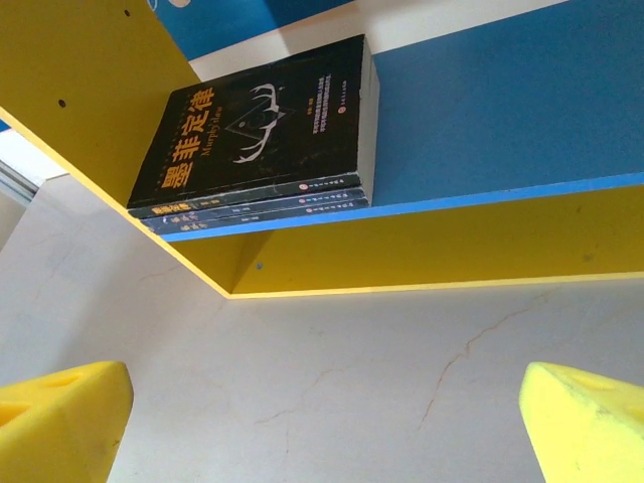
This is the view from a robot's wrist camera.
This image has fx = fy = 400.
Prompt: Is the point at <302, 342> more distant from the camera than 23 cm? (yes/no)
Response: yes

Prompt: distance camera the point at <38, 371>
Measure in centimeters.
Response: 54.0 cm

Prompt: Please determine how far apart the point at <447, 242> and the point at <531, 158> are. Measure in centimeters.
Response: 15.2 cm

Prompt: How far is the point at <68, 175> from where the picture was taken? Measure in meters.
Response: 0.838 m

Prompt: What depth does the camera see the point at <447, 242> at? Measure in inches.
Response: 16.0 in

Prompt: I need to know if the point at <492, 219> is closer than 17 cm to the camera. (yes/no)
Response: no

